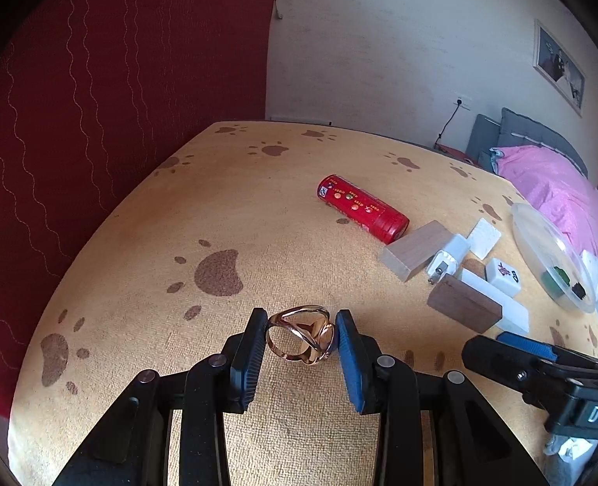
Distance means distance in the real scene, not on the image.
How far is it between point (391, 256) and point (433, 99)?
1703mm

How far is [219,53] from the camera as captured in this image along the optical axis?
1.459 feet

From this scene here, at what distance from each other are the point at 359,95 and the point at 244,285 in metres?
1.592

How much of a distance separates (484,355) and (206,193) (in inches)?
10.55

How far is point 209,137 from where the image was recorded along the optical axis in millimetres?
373

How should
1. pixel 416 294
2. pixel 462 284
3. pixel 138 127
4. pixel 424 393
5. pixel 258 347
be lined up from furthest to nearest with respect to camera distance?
pixel 138 127 > pixel 416 294 > pixel 462 284 > pixel 258 347 > pixel 424 393

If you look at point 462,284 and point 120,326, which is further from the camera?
point 462,284

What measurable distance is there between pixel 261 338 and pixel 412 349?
0.327ft

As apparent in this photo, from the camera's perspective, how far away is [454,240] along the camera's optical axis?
17.5 cm

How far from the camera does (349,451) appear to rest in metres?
0.087

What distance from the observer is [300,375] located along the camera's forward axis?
0.389 feet

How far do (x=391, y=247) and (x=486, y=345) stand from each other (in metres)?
0.109

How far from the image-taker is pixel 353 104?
1370 mm

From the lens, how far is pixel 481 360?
0.270 feet

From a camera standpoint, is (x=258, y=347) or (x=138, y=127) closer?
(x=258, y=347)

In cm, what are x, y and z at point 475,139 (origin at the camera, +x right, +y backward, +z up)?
(131.5, -132.0, 78.9)

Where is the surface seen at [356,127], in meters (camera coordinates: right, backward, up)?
(0.386, -1.473, 0.786)

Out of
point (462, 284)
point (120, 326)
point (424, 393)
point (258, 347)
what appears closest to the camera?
point (424, 393)

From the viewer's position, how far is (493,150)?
1.150 m

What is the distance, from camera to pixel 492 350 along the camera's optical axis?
0.078 m

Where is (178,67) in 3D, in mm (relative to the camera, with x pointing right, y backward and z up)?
(-205, -291, 303)

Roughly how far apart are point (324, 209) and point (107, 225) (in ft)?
0.752

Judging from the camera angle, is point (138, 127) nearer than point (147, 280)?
No
